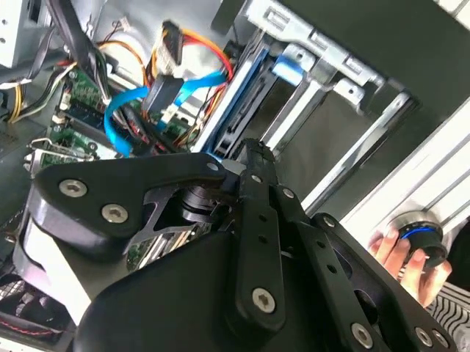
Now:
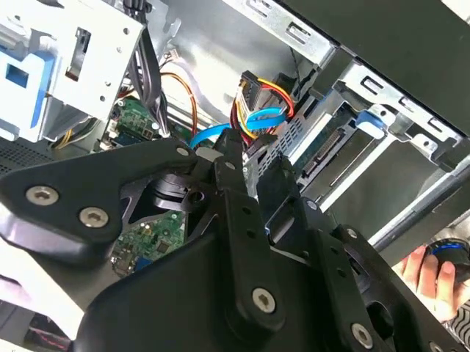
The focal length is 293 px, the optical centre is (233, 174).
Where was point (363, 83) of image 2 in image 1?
[267, 17]
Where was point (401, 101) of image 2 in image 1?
[310, 37]
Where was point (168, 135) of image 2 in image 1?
[109, 101]
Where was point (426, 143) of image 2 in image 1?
[350, 91]
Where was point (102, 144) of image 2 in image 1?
[54, 117]
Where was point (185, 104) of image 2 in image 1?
[139, 76]
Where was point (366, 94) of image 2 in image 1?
[272, 29]
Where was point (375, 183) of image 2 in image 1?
[324, 151]
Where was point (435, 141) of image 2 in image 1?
[359, 88]
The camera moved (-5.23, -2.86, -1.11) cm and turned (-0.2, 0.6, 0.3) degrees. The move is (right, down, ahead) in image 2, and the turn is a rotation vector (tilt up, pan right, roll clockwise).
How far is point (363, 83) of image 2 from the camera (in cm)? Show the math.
Match in image 1: (267, 17)
Lens distortion: small
Corrected for the turn = (267, 17) rotated by (0.2, -0.6, -0.3) degrees = (263, 16)
Shift in x = 263 - 363 = -100 px
Pixels from centre = 263 - 233 = 30 px
Depth = (focal length × move right - pixels from centre × move ahead) / shift = (293 × (-5.23) - 30 × (-1.11)) / (-100) = (-1532.39 - (-33.3)) / (-100) = -1499.09 / (-100) = 15.0 cm
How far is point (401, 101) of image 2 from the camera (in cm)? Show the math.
Match in image 1: (310, 37)
Lens distortion: small
Corrected for the turn = (310, 37) rotated by (0.2, -0.6, -0.3) degrees = (306, 36)
Shift in x = 306 - 401 = -95 px
Pixels from centre = 306 - 233 = 73 px
Depth = (focal length × move right - pixels from centre × move ahead) / shift = (293 × (-5.23) - 73 × (-1.11)) / (-95) = (-1532.39 - (-81.03)) / (-95) = -1451.36 / (-95) = 15.3 cm
